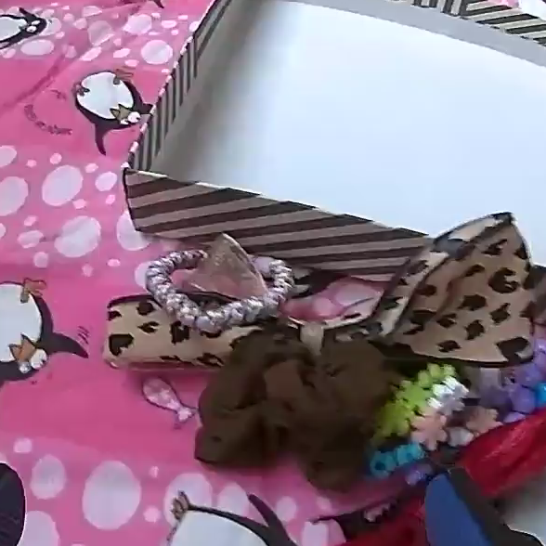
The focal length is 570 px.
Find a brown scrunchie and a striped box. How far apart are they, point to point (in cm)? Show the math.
Brown scrunchie: pixel (276, 399), depth ≈ 17.0 cm
Striped box: pixel (188, 211), depth ≈ 21.6 cm
Difference in the image plane ≈ 7.3 cm
Depth difference = 21.6 − 17.0 = 4.6 cm
Distance = √(difference in the image plane² + depth difference²) = √(7.3² + 4.6²) = 8.6 cm
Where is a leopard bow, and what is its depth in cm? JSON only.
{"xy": [456, 304], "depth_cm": 17.5}
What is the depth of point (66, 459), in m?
0.19
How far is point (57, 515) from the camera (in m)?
0.18
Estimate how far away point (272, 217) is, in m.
0.21
